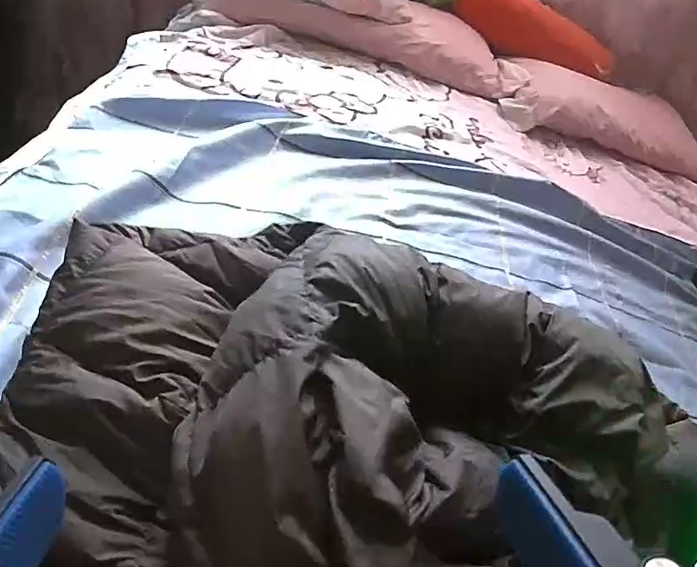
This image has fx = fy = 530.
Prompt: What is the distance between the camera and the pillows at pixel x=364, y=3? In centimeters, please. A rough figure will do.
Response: approx. 100 centimeters

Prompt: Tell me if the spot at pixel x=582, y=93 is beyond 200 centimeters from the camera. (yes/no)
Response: no

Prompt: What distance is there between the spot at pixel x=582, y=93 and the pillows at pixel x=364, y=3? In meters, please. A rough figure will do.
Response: approx. 0.52 meters

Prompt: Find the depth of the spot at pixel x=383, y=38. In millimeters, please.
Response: approx. 1031 millimeters

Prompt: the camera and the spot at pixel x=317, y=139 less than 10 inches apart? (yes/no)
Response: no

